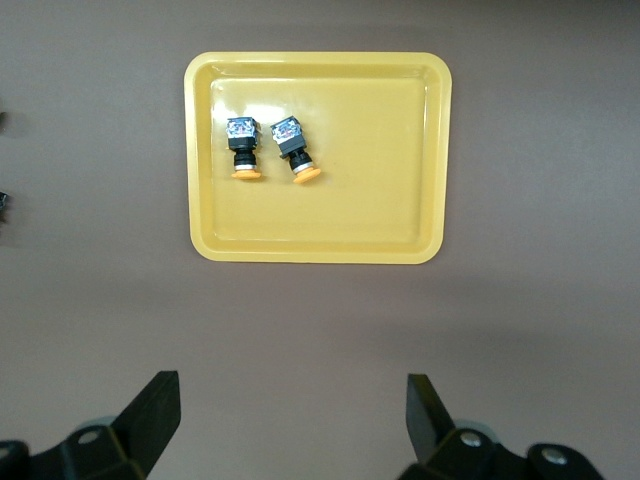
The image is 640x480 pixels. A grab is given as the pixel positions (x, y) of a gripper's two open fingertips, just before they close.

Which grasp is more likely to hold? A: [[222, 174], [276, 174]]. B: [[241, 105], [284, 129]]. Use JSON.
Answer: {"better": "A", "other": "slips"}

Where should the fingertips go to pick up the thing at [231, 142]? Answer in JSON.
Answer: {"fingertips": [[225, 150], [266, 147]]}

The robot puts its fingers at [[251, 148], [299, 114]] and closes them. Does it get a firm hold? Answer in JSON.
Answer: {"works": false, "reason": "blocked"}

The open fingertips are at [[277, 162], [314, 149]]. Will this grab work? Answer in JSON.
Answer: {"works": true}

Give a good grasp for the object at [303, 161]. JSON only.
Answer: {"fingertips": [[275, 161], [315, 143]]}

